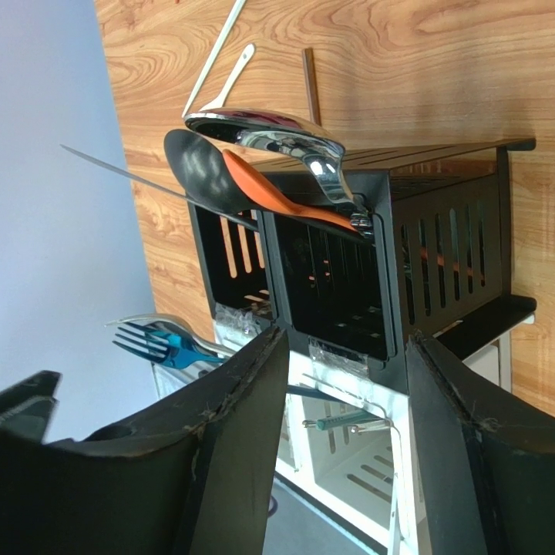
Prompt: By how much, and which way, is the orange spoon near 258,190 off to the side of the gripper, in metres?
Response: Left: 0.040 m.

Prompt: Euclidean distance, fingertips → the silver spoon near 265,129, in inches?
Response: Approximately 2.6 in.

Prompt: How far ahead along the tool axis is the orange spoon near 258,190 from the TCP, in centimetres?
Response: Approximately 9.5 cm.

